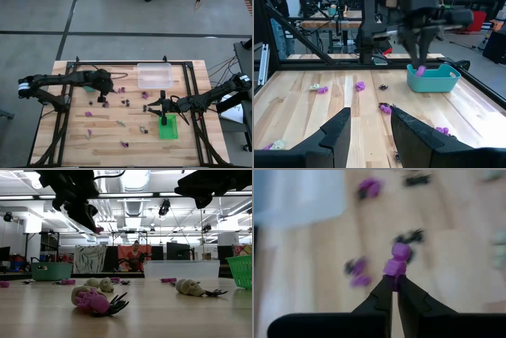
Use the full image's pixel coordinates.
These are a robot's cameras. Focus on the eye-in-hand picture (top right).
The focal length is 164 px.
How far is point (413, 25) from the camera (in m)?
0.311
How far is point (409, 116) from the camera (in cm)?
9.1
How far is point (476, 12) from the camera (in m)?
4.482
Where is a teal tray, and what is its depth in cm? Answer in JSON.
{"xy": [434, 78], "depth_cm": 48.4}
